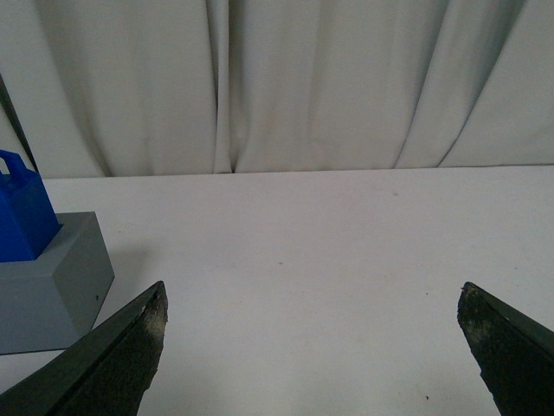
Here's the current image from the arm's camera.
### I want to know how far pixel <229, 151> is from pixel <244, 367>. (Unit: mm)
378 mm

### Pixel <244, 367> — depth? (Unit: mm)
282 mm

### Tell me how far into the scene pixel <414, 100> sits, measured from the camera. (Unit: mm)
555 mm

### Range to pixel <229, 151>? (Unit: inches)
22.7 in

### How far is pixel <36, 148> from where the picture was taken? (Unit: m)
0.540 m

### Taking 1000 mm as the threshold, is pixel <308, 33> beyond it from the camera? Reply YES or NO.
NO

